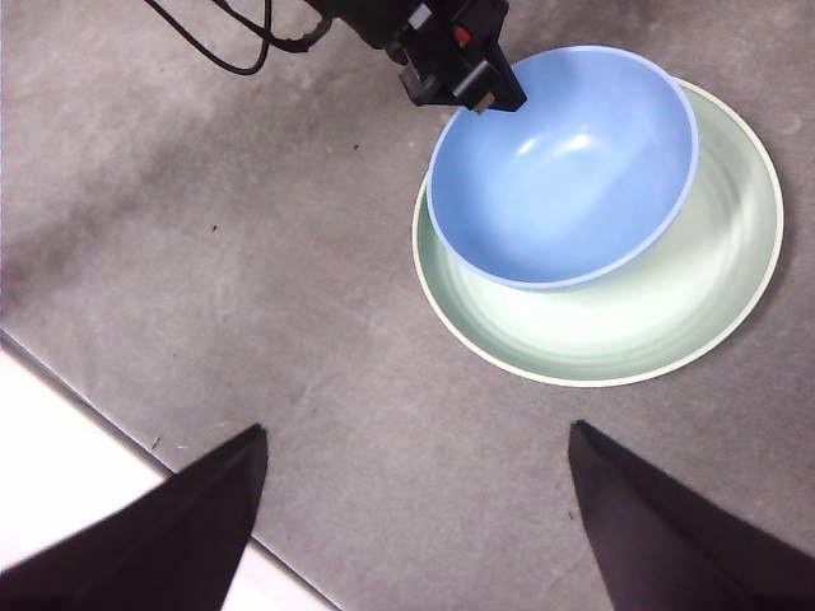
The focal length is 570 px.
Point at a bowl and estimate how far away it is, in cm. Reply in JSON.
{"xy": [560, 166], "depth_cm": 34.9}
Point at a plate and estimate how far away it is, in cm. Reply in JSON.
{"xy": [637, 337], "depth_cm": 31.6}
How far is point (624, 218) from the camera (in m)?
0.325
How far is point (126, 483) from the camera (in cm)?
37.6
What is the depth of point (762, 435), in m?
0.289
